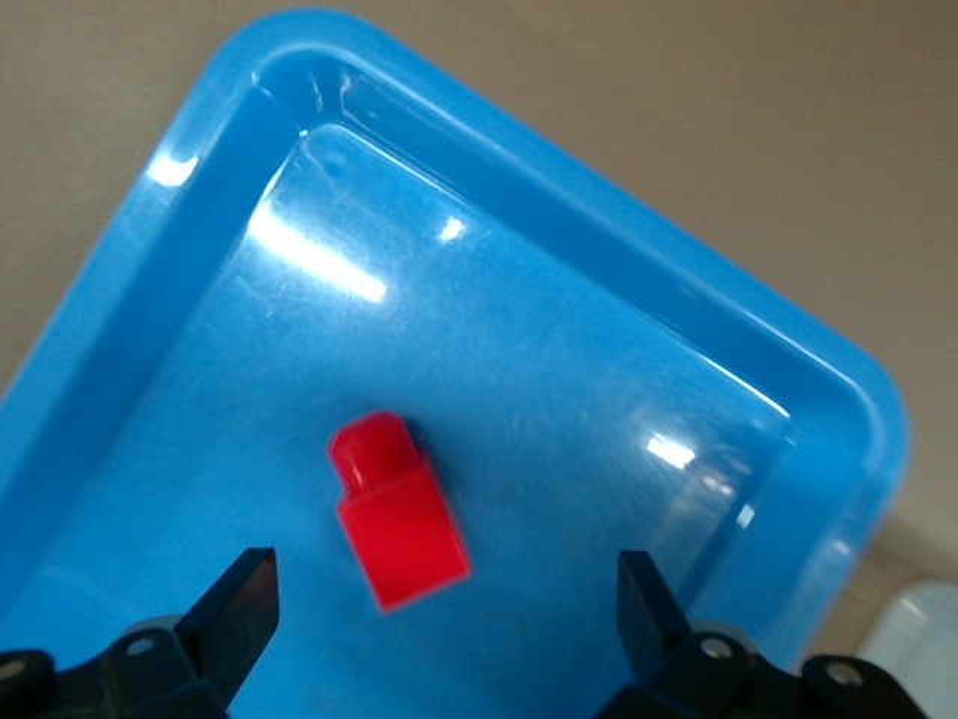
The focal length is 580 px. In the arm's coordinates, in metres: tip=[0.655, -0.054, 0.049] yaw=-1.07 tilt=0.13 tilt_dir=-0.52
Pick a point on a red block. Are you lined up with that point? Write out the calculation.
Red block: at (397, 513)
Where the gripper would land: (444, 561)
Offset right in the image ≈ -0.014 m
Offset up in the image ≈ 0.016 m
Image right, in the arm's axes = (cos(yaw), sin(yaw)) = (cos(-1.07), sin(-1.07)) = (0.480, -0.877)
Image up, in the arm's axes = (-sin(yaw), cos(yaw)) = (0.877, 0.480)
Move = offset right · image right + offset up · image up = -0.014 · (0.480, -0.877) + 0.016 · (0.877, 0.480) = (0.007, 0.020) m
Goal = tip + move = (0.655, -0.054) + (0.007, 0.020) = (0.662, -0.034) m
Distance to move = √(0.007² + 0.020²) = 0.021 m
Lined up (within 0.02 m)? 0.021 ≥ 0.02, so no
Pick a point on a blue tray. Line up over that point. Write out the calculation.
Blue tray: at (599, 201)
Where the gripper would land: (444, 561)
Offset right in the image ≈ 0.050 m
Offset up in the image ≈ 0.113 m
Image right, in the arm's axes = (cos(yaw), sin(yaw)) = (cos(-1.07), sin(-1.07)) = (0.480, -0.877)
Image up, in the arm's axes = (-sin(yaw), cos(yaw)) = (0.877, 0.480)
Move = offset right · image right + offset up · image up = 0.050 · (0.480, -0.877) + 0.113 · (0.877, 0.480) = (0.123, 0.010) m
Goal = tip + move = (0.655, -0.054) + (0.123, 0.010) = (0.778, -0.044) m
Distance to move = √(0.123² + 0.010²) = 0.123 m
Lined up to begin with (within 0.02 m)? 0.123 ≥ 0.02, so no
